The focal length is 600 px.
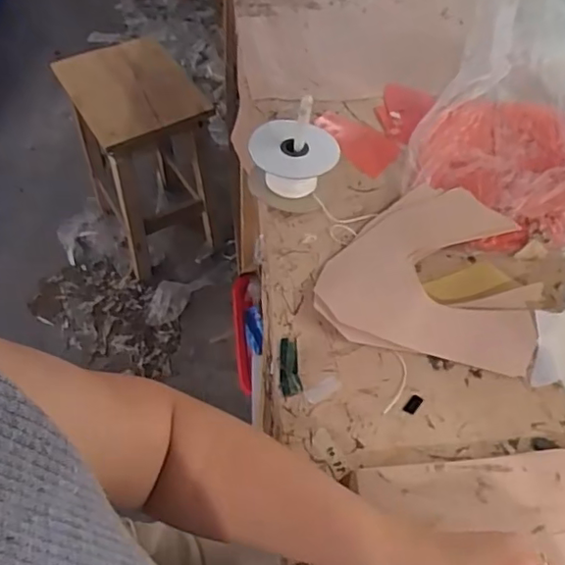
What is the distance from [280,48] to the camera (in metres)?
0.792

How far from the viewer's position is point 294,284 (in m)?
0.573

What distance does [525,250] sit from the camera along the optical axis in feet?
1.948

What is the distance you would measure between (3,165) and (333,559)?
162.6cm

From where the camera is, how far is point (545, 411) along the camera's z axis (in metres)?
0.502

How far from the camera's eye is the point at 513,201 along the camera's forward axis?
60.8cm

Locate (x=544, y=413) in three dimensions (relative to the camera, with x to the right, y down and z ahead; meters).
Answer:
(0.219, 0.110, 0.501)

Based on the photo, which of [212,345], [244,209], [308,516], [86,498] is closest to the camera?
[86,498]

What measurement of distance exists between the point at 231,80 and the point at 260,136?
1209mm

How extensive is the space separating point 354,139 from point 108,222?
1001 mm

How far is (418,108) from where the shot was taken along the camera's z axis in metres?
0.724

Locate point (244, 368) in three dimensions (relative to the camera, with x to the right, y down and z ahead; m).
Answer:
(-0.070, 0.160, 1.114)

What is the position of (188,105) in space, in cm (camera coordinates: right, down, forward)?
(-18.1, -34.3, 115.9)

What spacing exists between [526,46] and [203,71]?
1.409 m

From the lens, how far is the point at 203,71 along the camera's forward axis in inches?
75.59

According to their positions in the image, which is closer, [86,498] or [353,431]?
[86,498]

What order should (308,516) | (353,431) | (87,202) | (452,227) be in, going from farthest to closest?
(87,202) → (452,227) → (353,431) → (308,516)

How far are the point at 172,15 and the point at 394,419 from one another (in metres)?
1.889

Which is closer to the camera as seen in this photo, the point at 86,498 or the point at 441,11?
the point at 86,498

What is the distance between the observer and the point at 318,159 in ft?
1.955

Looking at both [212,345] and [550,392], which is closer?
[550,392]

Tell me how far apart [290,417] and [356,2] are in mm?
639

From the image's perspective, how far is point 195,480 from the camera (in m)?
0.403
